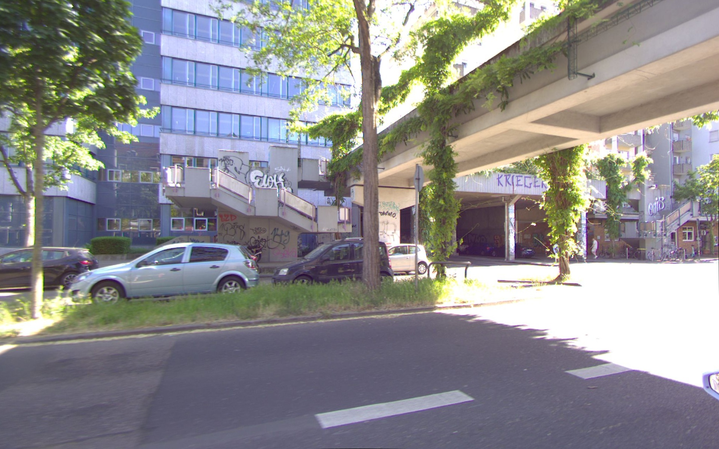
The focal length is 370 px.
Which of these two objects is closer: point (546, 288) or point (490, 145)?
point (546, 288)

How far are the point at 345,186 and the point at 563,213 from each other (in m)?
13.5

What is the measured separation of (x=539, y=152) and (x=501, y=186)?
12.5 m

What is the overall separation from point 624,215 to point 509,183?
1875 cm

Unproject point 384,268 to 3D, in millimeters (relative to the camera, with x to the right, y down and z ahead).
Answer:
(670, 1186, 10892)

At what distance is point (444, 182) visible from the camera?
1212 cm

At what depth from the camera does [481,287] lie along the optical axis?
9.33m

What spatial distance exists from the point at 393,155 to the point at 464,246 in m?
27.9

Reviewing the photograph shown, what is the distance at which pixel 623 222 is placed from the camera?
31.5 metres

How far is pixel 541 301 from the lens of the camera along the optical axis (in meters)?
8.74

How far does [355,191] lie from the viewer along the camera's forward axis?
21.5m

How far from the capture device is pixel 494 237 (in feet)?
133

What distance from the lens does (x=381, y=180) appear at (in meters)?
22.1

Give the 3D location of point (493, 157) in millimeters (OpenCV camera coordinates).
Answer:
(5586, -2857, 15747)

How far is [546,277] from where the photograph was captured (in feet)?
45.7

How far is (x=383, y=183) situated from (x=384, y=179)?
0.43 meters

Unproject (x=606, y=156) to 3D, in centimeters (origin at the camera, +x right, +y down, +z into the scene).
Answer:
(2093, -579, 3161)

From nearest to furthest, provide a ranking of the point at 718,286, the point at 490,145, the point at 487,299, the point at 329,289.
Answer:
the point at 329,289
the point at 487,299
the point at 718,286
the point at 490,145

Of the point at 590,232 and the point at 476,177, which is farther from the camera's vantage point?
the point at 590,232

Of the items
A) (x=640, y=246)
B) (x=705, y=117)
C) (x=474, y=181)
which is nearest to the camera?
(x=705, y=117)

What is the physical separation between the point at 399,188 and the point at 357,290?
15.0 m

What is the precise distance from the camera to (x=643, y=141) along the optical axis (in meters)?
48.3
